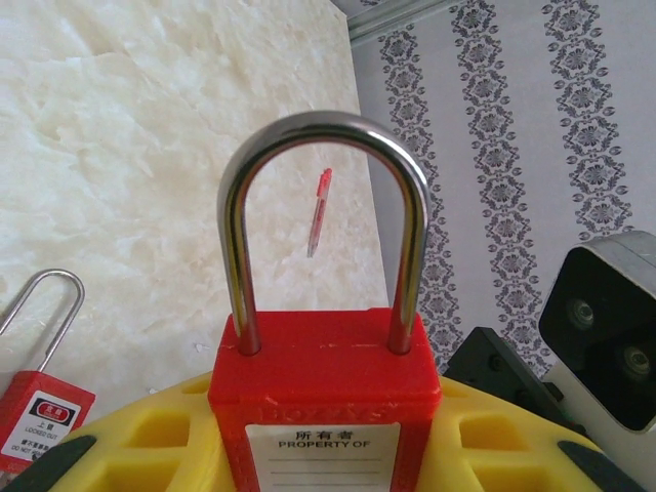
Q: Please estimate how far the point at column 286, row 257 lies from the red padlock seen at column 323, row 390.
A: 39.2 centimetres
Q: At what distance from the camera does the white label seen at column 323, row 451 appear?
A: 7.3 centimetres
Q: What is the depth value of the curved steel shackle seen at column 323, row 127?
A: 5.3 centimetres
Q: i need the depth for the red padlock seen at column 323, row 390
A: 6.6 centimetres
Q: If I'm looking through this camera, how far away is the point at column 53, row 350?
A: 23.1 centimetres
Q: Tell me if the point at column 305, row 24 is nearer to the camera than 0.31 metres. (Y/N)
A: N
